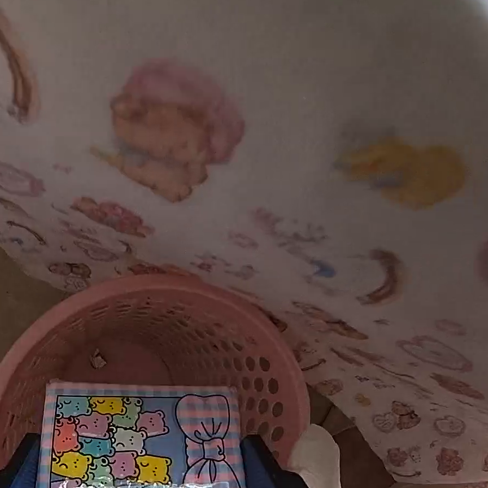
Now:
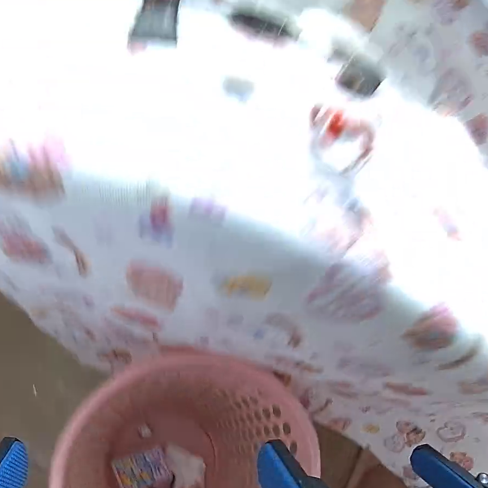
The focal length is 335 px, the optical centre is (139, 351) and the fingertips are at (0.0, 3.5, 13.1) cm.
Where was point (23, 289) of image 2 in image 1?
out of view
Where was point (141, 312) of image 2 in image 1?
[120, 212]
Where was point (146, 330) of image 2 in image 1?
[119, 239]
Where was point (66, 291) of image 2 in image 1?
[0, 161]
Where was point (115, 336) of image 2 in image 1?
[73, 243]
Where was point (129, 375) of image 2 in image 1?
[91, 297]
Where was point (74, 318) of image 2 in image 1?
[19, 215]
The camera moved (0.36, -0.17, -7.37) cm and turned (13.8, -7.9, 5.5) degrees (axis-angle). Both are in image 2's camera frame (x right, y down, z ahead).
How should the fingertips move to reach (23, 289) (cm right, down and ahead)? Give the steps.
Same point in image 1: out of view, so can't triangulate
Depth ≈ 20.4 cm
Right of the camera ≈ -7.5 cm
Down from the camera ≈ -4.0 cm
Offset = (right, down, depth) − fingertips = (-7.5, -4.0, 20.4) − (0.0, 3.5, 13.1) = (-7.5, -7.5, 7.3) cm
Is that point where the fingertips would close? no
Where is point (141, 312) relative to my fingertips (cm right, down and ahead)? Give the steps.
Same point in image 1: (120, 212)
Lens distortion: too large to triangulate
Depth ≈ 18.2 cm
Right of the camera = (x − centre x) × depth ÷ focal length = (141 − 139) × 18.2 ÷ 335 = 0.1 cm
Down from the camera = (y − centre y) × depth ÷ focal length = (312 − 351) × 18.2 ÷ 335 = -2.1 cm
Offset = (right, down, depth) − fingertips = (0.1, -2.1, 18.2) − (0.0, 3.5, 13.1) = (0.1, -5.6, 5.1) cm
Is that point where the fingertips would close? no
